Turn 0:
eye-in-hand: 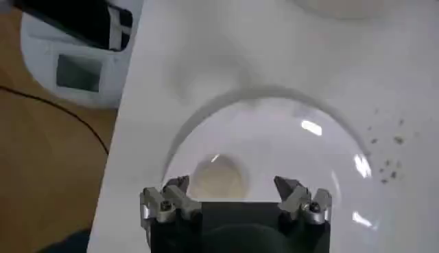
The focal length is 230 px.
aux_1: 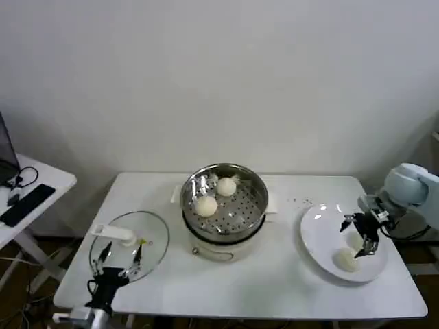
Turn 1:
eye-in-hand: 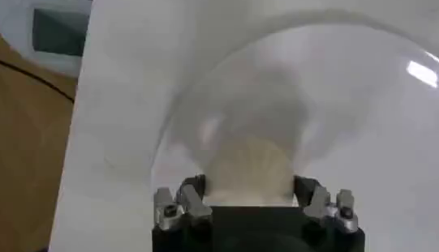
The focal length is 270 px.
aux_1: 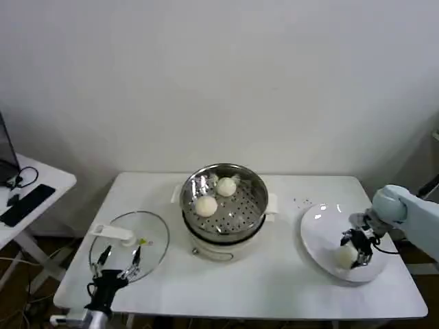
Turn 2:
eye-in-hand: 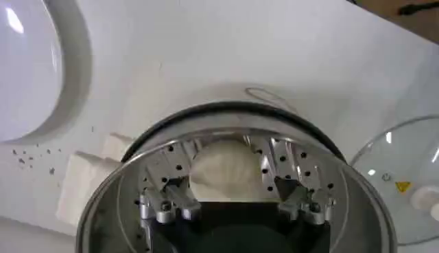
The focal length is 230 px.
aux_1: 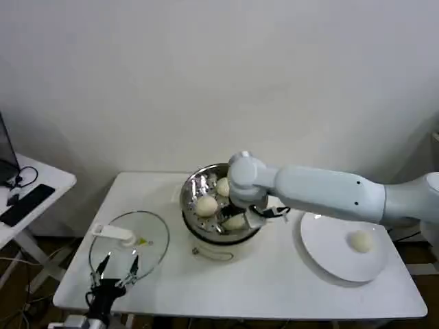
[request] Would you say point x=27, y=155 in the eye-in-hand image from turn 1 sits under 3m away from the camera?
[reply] yes
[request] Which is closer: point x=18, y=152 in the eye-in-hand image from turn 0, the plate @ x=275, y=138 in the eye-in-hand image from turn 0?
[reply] plate @ x=275, y=138 in the eye-in-hand image from turn 0
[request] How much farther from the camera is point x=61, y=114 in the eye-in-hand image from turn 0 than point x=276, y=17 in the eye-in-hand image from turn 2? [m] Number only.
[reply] 0.774
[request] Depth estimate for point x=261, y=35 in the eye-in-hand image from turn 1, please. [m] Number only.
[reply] 0.261
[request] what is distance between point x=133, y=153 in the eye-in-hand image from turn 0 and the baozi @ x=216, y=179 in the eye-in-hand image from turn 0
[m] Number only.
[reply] 0.130
